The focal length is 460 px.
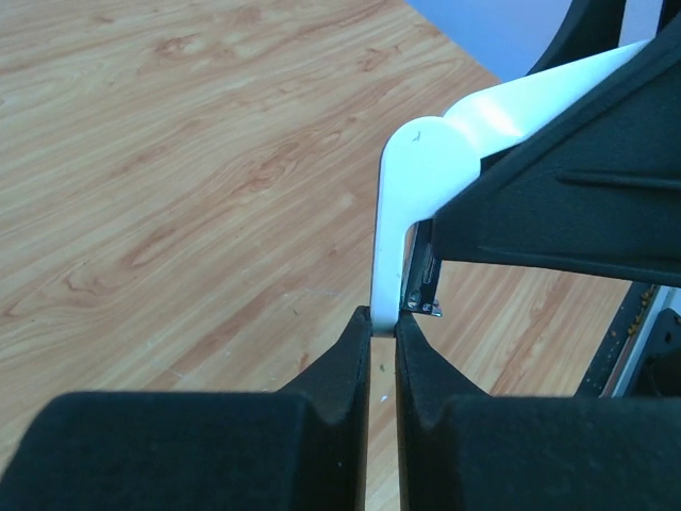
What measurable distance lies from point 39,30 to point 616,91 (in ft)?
1.83

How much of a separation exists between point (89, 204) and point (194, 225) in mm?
83

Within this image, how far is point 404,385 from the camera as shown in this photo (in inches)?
3.40

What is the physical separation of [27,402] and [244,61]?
396 mm

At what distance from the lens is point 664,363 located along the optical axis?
16.71 inches

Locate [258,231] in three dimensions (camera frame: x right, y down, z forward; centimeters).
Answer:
(-7.4, -2.2, 42.8)

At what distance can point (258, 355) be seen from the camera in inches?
14.59

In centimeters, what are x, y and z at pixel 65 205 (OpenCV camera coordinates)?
(-22.3, -4.0, 39.6)

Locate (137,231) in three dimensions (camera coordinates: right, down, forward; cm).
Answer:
(-16.8, -2.0, 40.0)

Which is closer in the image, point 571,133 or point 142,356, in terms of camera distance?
point 571,133

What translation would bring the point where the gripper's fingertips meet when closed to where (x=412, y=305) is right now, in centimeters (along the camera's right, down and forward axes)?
(0.7, -0.6, -1.5)

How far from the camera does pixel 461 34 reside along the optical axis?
704mm

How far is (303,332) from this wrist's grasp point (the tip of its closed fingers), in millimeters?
249

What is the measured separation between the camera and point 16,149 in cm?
41.1

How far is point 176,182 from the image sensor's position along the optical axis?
43.3 cm

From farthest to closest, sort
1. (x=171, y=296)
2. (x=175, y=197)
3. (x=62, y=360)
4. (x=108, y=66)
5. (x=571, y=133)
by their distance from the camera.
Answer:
(x=108, y=66) → (x=175, y=197) → (x=171, y=296) → (x=62, y=360) → (x=571, y=133)

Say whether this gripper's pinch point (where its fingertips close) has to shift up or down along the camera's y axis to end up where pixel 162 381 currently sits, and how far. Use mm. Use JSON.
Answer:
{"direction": "down", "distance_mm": 72}

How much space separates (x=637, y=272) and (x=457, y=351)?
32.2 cm

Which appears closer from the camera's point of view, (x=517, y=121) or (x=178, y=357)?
(x=517, y=121)

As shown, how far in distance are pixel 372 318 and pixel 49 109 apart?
0.43 meters

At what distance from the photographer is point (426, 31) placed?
668 mm

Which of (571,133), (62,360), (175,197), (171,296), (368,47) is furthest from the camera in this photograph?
(368,47)

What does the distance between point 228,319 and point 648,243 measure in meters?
0.32

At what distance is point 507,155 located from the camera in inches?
4.20

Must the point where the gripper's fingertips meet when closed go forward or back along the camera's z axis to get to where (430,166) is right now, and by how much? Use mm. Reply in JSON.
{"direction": "back", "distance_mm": 34}

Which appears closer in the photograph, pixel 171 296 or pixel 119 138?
pixel 171 296

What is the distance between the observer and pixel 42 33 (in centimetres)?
48.0
